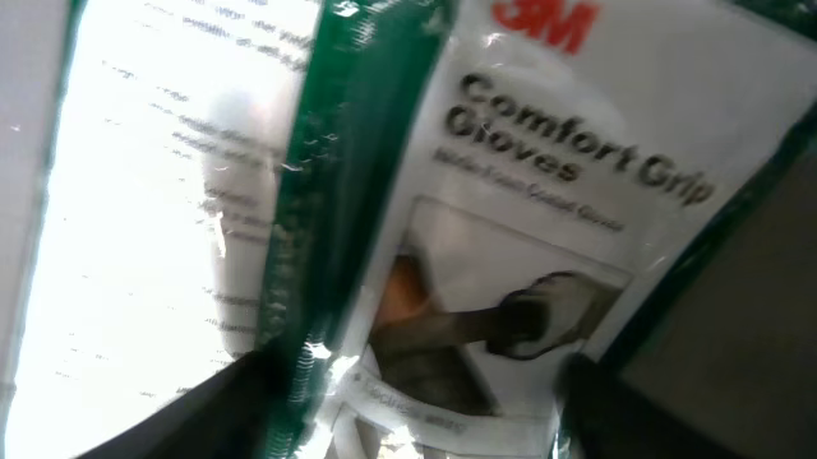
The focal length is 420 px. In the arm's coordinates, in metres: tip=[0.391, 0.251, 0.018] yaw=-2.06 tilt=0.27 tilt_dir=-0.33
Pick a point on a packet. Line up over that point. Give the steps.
Packet: at (608, 110)
Spot straight below the gripper: (407, 376)
Error right in the picture ≈ 0.033 m
Error up in the picture ≈ 0.058 m
Picture right, in the arm's axes = (cos(yaw), sin(yaw)) = (cos(-2.06), sin(-2.06)) = (-0.470, -0.883)
Picture up, in the arm's axes = (-sin(yaw), cos(yaw)) = (0.883, -0.470)
Move = error right · picture right + error up · picture up = 0.033 · (-0.470, -0.883) + 0.058 · (0.883, -0.470) = (0.036, -0.056) m
New position = tip + move = (0.391, 0.251) + (0.036, -0.056) = (0.427, 0.195) m
Length of the move = √(0.036² + (-0.056)²) = 0.067 m
Lined up before the move (within 0.02 m)? 0.067 ≥ 0.02, so no
